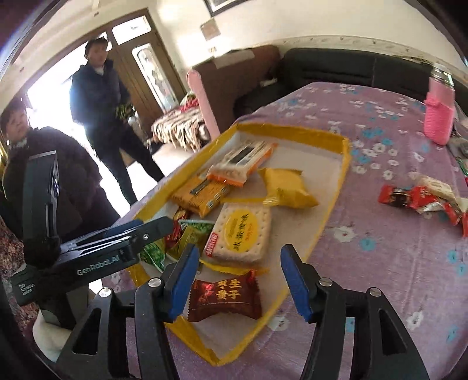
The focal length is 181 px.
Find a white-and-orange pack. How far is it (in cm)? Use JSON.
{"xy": [242, 162], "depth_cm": 25.7}
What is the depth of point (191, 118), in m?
1.72
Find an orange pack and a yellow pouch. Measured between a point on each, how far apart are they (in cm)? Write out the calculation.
Orange pack: at (200, 194), depth ≈ 24.9 cm
Yellow pouch: at (288, 188), depth ≈ 19.4 cm
Gap in the image plane ≈ 10.8 cm
Depth gap = 24.9 - 19.4 = 5.5 cm
Distance = √(gap in the image plane² + depth gap²) = √(10.8² + 5.5²) = 12.1 cm
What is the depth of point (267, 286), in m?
0.17
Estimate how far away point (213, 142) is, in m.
0.32
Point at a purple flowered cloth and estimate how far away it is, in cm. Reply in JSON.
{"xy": [380, 263], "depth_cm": 13.9}
